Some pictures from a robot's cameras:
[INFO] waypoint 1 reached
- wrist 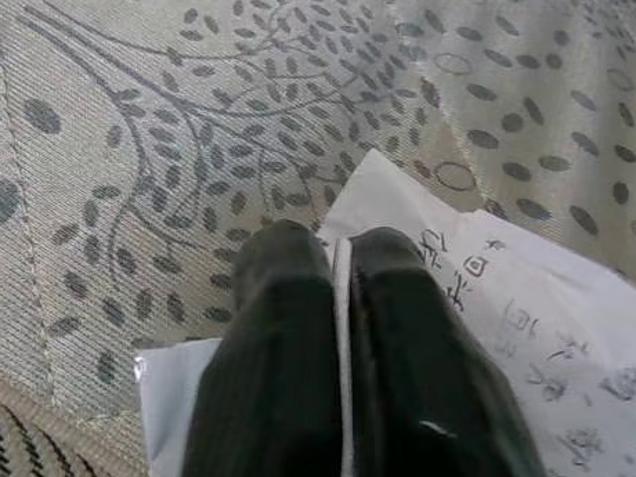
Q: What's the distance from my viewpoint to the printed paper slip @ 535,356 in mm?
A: Roughly 98 millimetres from the viewpoint.
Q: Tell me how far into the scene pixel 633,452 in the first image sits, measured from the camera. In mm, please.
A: The camera is 92 millimetres from pixel 633,452 in the first image.
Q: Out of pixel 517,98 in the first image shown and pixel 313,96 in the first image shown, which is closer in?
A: Going with pixel 313,96 in the first image shown.
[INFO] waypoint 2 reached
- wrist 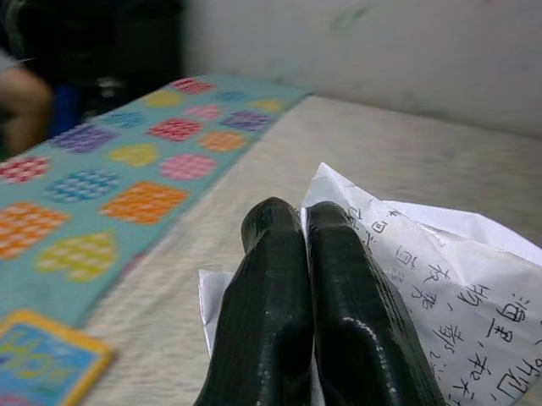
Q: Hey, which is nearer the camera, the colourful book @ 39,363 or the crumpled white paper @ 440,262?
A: The crumpled white paper sits closer.
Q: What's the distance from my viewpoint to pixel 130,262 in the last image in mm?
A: 572 millimetres from the camera.
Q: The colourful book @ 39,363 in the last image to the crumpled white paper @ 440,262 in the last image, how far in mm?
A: Roughly 495 millimetres in a straight line.
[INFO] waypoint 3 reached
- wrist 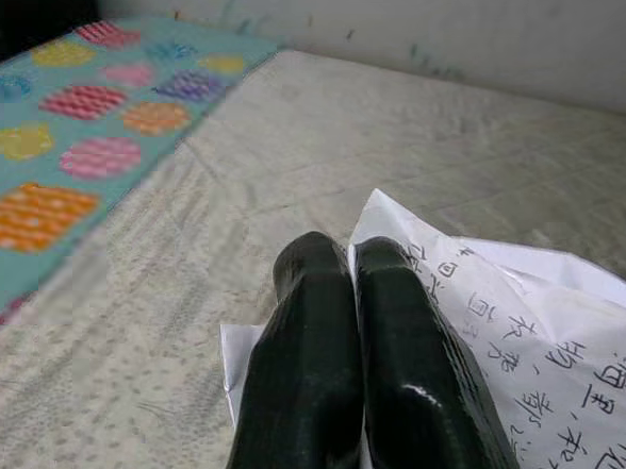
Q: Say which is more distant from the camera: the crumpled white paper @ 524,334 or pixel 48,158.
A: Pixel 48,158 is the farther one.
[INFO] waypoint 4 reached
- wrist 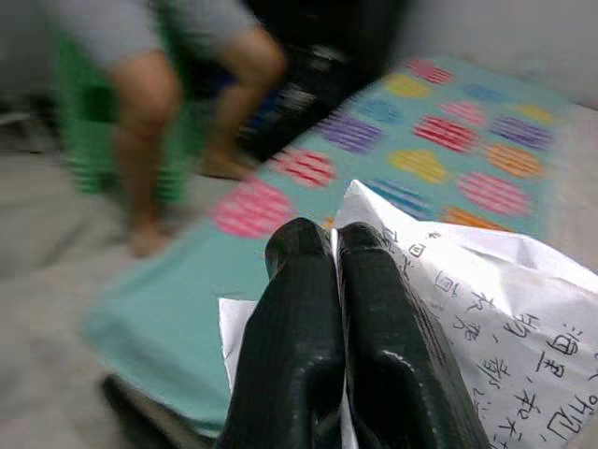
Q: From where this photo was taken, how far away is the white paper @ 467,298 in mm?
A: That's 83 millimetres.
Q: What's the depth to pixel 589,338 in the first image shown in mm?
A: Pixel 589,338 in the first image shown sits about 97 millimetres away.
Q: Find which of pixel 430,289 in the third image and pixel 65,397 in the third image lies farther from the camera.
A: I'd go with pixel 65,397 in the third image.
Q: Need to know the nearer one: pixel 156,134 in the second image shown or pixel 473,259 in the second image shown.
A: Pixel 473,259 in the second image shown is closer.
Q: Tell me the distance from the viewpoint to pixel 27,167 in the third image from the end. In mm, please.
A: 782 millimetres.
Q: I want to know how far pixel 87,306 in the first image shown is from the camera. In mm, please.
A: 88 millimetres, roughly.
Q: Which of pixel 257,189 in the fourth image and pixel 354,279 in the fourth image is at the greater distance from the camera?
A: Pixel 257,189 in the fourth image is farther.
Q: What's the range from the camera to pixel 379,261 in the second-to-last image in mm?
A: The depth is 80 millimetres.
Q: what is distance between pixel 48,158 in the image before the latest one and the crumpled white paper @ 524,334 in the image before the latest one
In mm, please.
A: About 775 millimetres apart.
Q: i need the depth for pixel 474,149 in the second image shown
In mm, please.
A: Depth: 1016 millimetres.
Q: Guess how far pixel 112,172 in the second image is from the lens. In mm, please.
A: 796 millimetres.
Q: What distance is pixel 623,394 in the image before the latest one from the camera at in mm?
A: Approximately 75 millimetres.
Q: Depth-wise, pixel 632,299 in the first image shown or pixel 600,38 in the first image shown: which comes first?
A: It's pixel 632,299 in the first image shown.
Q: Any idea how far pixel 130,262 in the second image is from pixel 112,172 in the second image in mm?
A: Around 311 millimetres.
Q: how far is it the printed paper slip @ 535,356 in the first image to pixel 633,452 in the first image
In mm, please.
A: 20 millimetres
